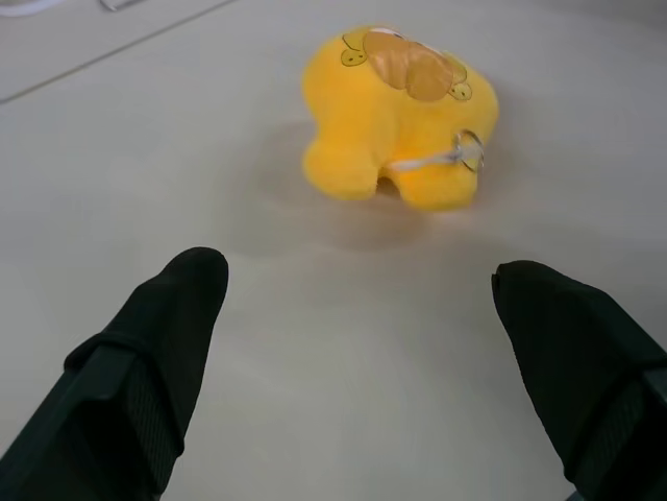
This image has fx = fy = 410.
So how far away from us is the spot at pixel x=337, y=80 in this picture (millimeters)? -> 182
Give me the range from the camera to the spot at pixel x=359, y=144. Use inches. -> 7.0
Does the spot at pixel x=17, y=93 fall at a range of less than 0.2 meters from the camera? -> no
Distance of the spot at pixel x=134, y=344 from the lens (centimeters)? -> 6.2
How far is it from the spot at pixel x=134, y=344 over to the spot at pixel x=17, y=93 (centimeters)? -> 37.8
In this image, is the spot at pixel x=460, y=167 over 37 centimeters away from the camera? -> no
